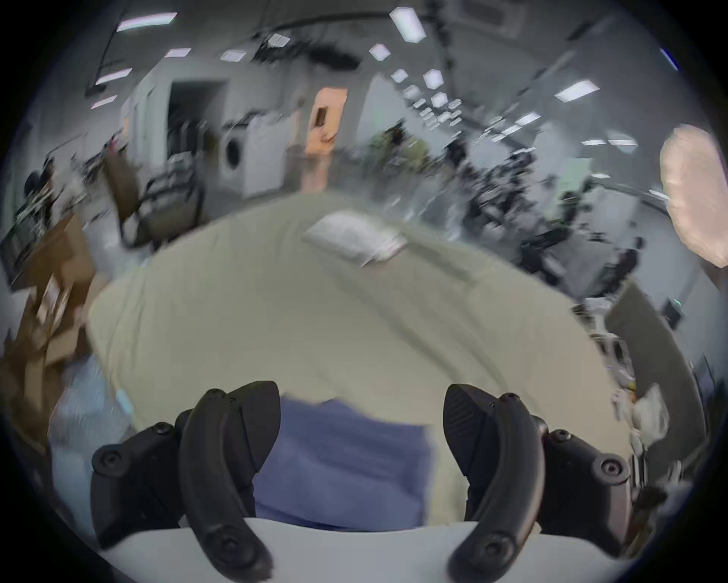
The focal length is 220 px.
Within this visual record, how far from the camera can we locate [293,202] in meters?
0.84

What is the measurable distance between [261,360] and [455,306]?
461 mm

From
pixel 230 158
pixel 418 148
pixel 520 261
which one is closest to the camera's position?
pixel 230 158

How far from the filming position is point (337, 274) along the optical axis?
51.7 centimetres

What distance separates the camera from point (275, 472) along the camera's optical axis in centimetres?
18.6

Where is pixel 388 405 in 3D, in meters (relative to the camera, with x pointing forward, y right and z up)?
(0.300, 0.037, -0.174)

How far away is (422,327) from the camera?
441mm

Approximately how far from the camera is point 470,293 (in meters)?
0.59

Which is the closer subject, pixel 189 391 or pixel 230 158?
pixel 189 391

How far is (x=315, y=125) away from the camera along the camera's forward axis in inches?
219.27

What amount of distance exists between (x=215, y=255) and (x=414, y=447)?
60.8 cm

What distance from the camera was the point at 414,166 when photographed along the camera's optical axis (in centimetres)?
585.2

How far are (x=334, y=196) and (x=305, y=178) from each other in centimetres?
263.2

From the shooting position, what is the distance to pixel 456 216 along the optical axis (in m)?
3.33

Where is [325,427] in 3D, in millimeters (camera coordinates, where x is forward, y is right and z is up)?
(252, -52, -184)

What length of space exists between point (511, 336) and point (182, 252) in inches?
36.72

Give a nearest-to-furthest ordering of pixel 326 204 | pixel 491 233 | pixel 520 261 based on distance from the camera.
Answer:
1. pixel 326 204
2. pixel 520 261
3. pixel 491 233

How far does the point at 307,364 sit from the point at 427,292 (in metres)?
0.36

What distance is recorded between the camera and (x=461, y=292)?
0.58 m

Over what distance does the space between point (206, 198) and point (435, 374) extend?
2.78m

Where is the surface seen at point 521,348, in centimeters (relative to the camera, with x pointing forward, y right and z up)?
(45.8, 41.7, -14.8)

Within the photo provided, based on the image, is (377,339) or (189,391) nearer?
(189,391)

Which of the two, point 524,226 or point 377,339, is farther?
point 524,226
